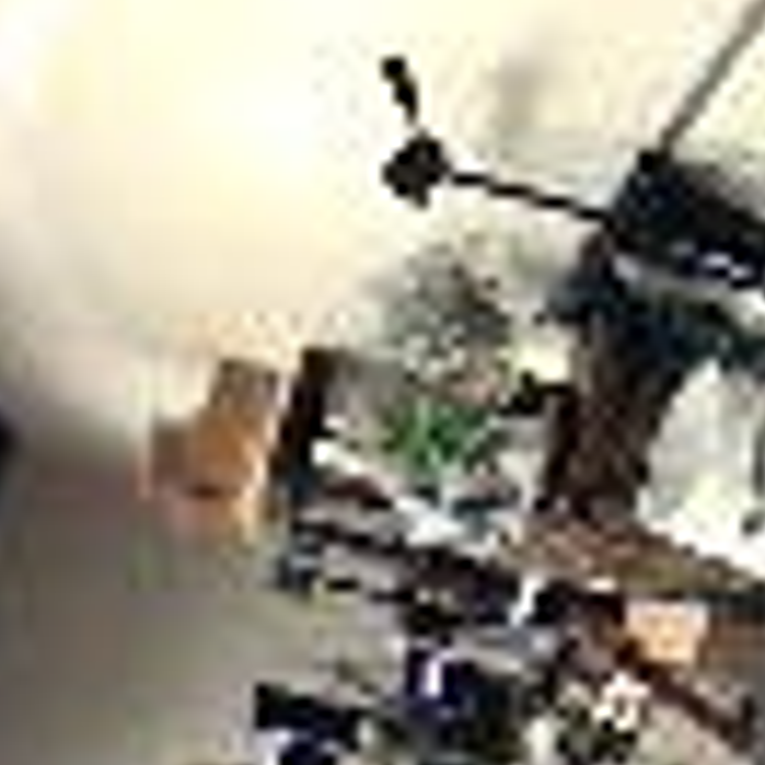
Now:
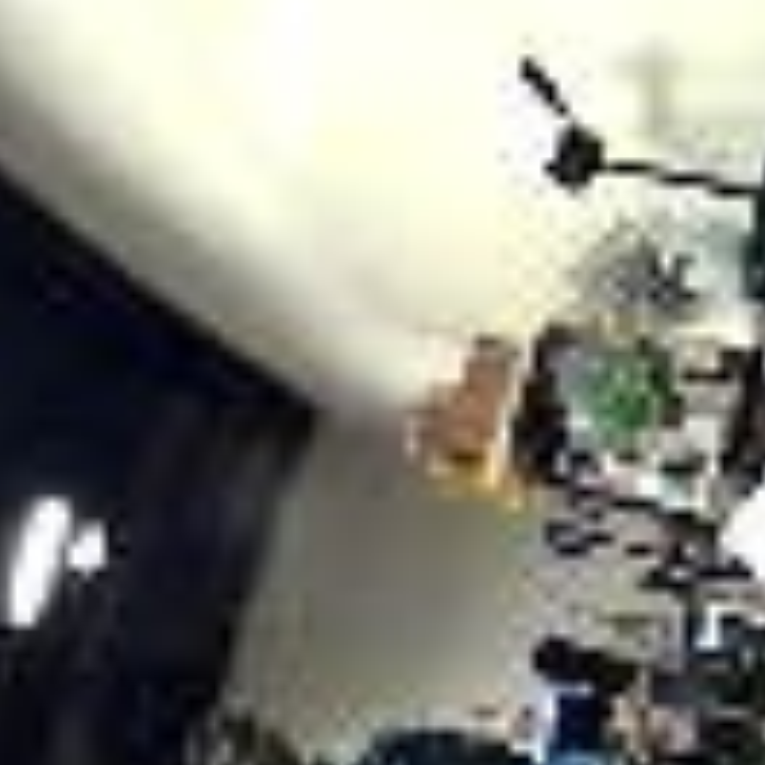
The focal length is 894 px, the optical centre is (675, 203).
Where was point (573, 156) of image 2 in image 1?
[415, 164]
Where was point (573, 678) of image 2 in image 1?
[291, 726]
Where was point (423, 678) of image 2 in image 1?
[133, 732]
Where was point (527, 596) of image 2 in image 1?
[242, 641]
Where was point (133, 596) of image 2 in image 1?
out of view
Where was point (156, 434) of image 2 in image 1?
out of view
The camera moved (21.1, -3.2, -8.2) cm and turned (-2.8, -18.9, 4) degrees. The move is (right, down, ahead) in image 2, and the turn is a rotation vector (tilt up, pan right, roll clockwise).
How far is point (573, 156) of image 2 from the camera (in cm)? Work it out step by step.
In image 1: (415, 164)
Lens distortion: small
With the camera's turn undone = (415, 164) rotated by (2.8, 18.9, -4) degrees = (713, 130)
Parallax in x = 713 - 573 = 140 px
Pixels from centre = 713 - 675 = 38 px
Depth = (focal length * move right - pixels from centre * move ahead) / parallax = (894 * 21.1 - 38 * (-8.2)) / 140 = (18863.4 - (-311.6)) / 140 = 19175 / 140 = 137.0 cm
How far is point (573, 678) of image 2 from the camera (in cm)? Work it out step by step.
In image 1: (291, 726)
Lens distortion: too large to triangulate
Depth: about 457.9 cm
